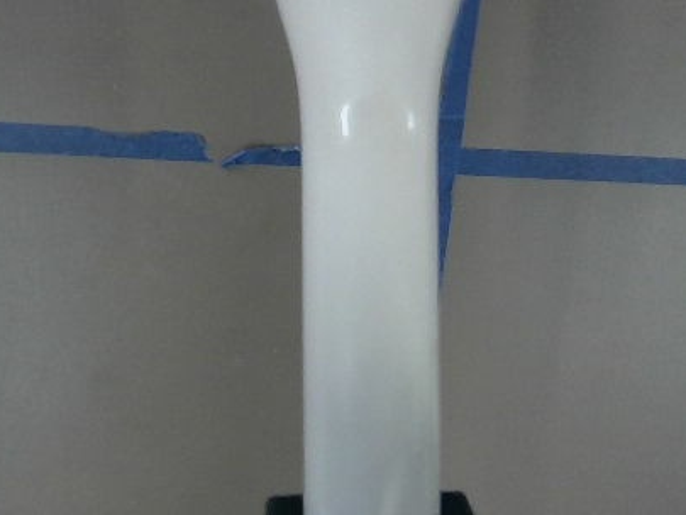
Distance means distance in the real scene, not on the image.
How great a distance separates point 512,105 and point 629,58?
0.043 metres

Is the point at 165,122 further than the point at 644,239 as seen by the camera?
No

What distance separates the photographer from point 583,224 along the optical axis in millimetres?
294

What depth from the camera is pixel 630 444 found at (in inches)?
13.10

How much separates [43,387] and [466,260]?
16.4 cm

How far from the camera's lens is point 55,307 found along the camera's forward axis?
10.92 inches

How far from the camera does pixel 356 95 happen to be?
0.126 m

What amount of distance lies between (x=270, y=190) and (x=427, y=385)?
0.499 ft

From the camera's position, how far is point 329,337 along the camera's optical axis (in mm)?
131

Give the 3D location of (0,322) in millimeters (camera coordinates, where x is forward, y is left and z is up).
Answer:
(276, 123, -23)

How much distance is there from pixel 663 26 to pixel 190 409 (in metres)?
0.217

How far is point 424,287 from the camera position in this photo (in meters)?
0.132

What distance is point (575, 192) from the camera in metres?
0.289

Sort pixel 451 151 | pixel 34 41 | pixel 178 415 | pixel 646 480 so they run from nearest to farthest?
pixel 34 41
pixel 451 151
pixel 178 415
pixel 646 480

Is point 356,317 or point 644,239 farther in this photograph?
point 644,239

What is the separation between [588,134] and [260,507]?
0.631 feet

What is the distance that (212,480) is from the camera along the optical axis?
31.2 centimetres

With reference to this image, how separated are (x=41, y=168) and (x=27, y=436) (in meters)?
0.105

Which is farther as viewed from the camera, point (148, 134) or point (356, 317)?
point (148, 134)

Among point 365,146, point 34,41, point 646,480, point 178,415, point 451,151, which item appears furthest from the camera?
point 646,480

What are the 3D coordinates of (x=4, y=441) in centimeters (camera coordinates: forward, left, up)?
(29.3, 12.9, -7.0)

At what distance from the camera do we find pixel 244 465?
0.311 meters

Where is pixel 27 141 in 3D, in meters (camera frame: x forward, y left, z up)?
(0.256, 0.104, 0.038)
